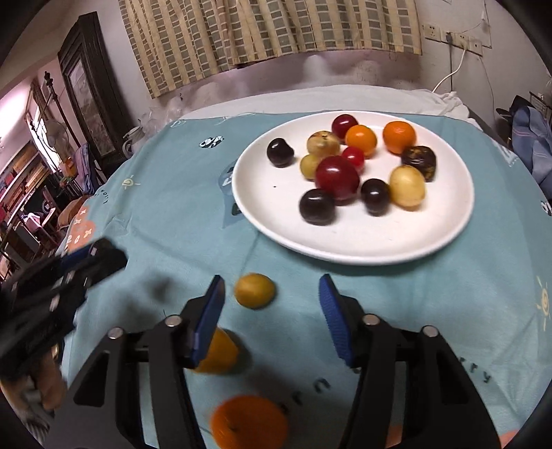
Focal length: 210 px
Of the spot at (x=376, y=126) and the yellow fruit at (x=254, y=290), the camera is closer to the yellow fruit at (x=254, y=290).
In camera coordinates, the spot at (x=210, y=53) has a depth of 71.3 cm.
Taking depth into account, the spot at (x=323, y=139) and the yellow fruit at (x=254, y=290) are 18.0 cm apart.
The distance between the lens and the spot at (x=346, y=92) is 41.3 cm.
